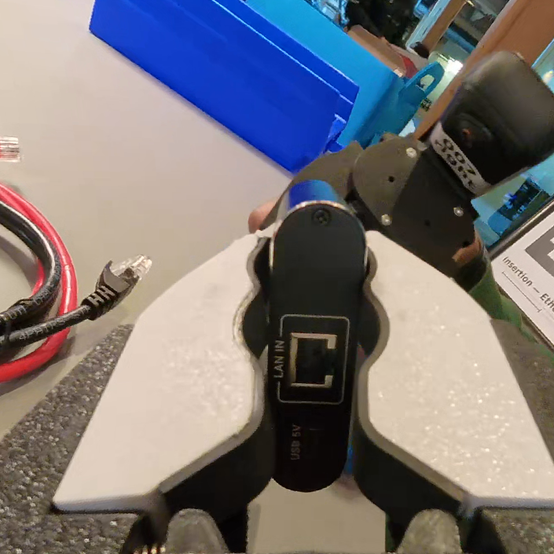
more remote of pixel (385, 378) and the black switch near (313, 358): the black switch near (313, 358)
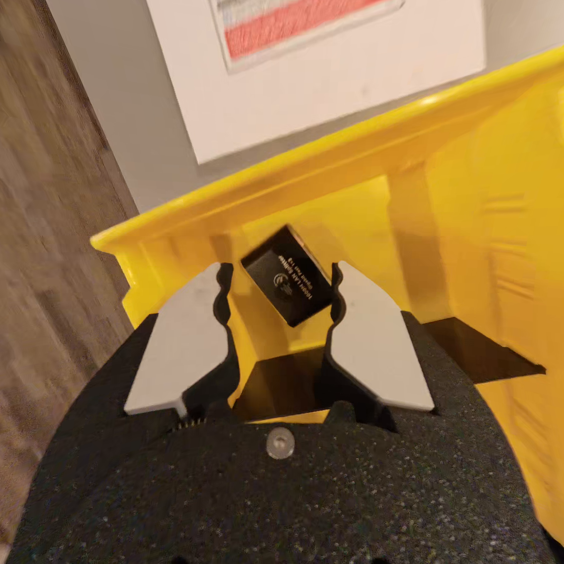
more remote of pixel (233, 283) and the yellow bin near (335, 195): pixel (233, 283)
